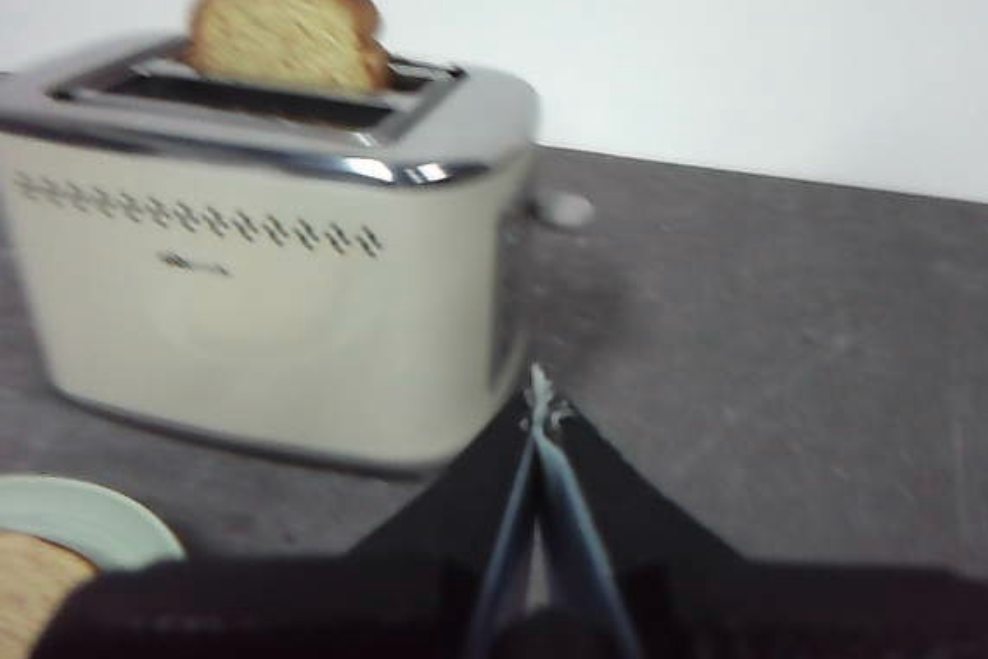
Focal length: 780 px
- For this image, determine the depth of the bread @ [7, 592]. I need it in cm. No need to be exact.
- 31 cm
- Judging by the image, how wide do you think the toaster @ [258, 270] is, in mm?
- 231 mm
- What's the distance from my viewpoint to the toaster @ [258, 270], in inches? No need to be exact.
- 13 in
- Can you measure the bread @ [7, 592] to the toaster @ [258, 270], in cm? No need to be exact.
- 16 cm
